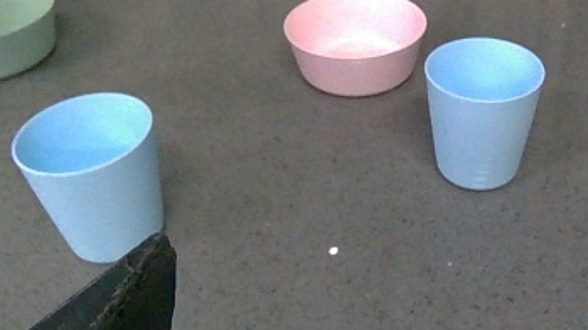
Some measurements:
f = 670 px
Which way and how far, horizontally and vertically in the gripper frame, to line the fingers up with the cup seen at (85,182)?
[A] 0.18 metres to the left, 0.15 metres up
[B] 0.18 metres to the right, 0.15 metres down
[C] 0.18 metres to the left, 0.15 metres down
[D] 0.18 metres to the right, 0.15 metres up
[C] 0.18 metres to the left, 0.15 metres down
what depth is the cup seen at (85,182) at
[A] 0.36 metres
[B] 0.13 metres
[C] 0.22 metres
[A] 0.36 metres
